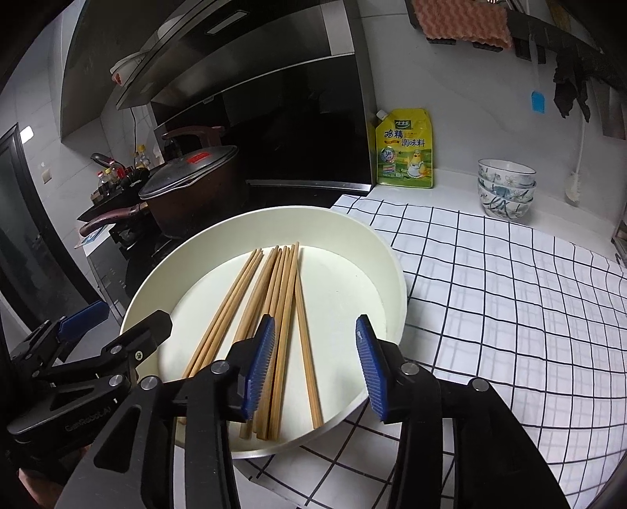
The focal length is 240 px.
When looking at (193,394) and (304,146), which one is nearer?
(193,394)

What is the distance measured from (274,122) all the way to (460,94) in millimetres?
416

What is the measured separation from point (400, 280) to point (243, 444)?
0.597 feet

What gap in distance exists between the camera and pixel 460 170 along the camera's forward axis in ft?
1.363

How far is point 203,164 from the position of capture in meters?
0.298

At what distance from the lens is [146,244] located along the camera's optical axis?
51.5 centimetres

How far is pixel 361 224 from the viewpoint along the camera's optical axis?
24.5 centimetres

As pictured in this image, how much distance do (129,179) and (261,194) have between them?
1.114 ft

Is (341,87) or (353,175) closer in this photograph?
(341,87)

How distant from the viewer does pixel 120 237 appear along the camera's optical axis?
1.907 feet

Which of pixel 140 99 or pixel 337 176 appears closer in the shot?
pixel 337 176

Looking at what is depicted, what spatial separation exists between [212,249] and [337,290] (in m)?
0.183

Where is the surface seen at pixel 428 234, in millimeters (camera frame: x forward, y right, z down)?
(333, 172, -50)

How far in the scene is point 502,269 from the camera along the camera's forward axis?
256mm

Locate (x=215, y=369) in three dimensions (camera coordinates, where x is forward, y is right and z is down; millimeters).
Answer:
(74, -35, 36)

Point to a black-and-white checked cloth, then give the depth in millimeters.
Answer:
(510, 313), 208 millimeters

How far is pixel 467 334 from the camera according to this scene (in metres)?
0.208

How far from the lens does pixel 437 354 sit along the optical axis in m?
0.202
